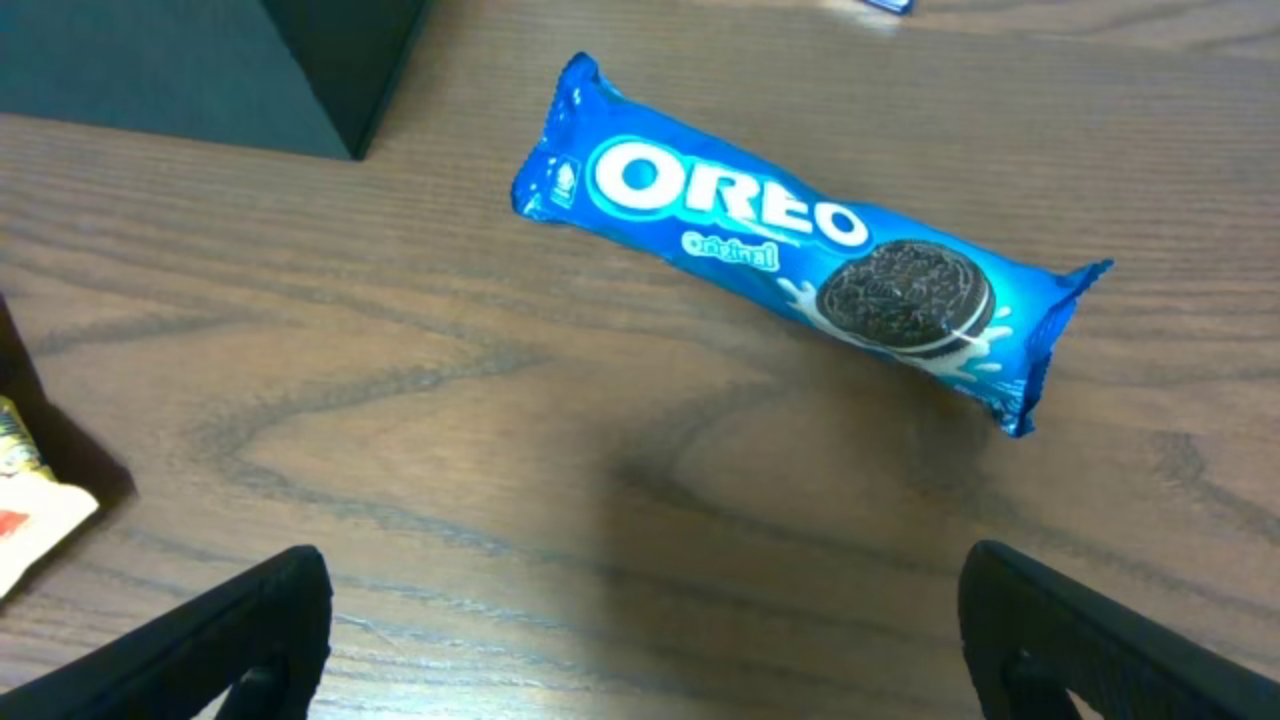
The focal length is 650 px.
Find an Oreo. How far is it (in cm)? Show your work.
Position in the image: (803, 239)
Edges: (545, 124), (1055, 345)
Size in the image = sqrt((1055 - 545)^2 + (345 - 124)^2) = 556 px
True size: about 17.1 cm
Depth = focal length * true size / size in the image = 650 * 17.1 / 556 = 20.0 cm
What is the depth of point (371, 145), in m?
0.26
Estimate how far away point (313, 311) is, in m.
0.23
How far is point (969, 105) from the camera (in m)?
0.27
